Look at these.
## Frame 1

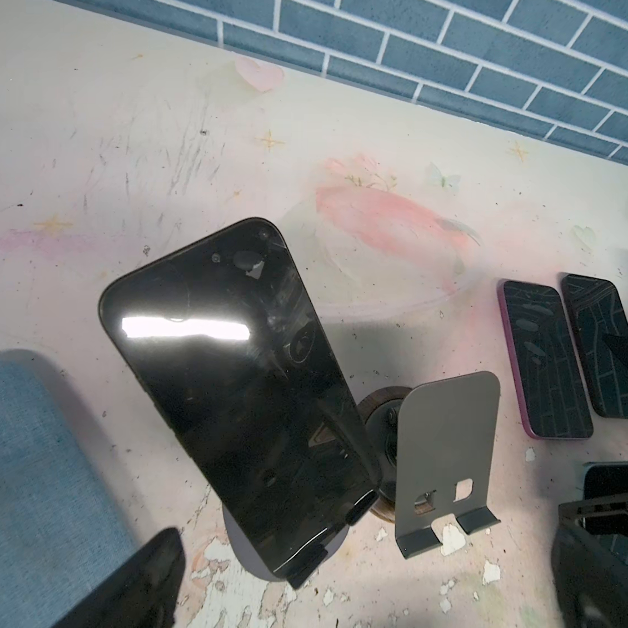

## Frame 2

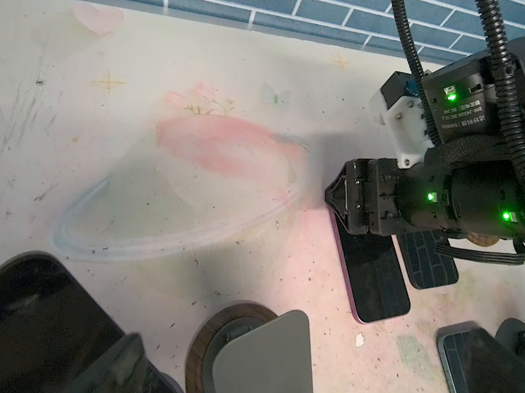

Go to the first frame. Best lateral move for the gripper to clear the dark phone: right.
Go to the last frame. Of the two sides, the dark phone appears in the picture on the right.
